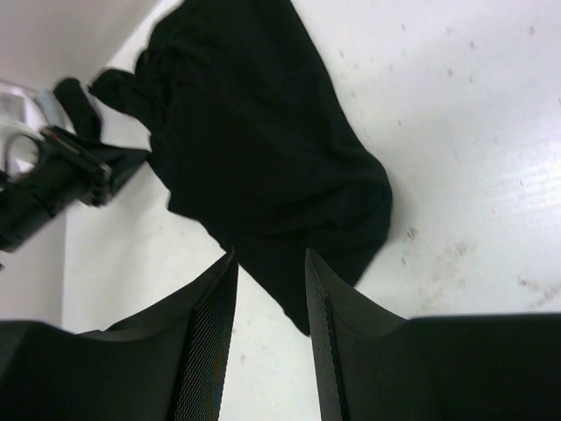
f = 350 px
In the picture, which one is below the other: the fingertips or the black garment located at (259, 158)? The fingertips
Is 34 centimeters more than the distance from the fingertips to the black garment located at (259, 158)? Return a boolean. True
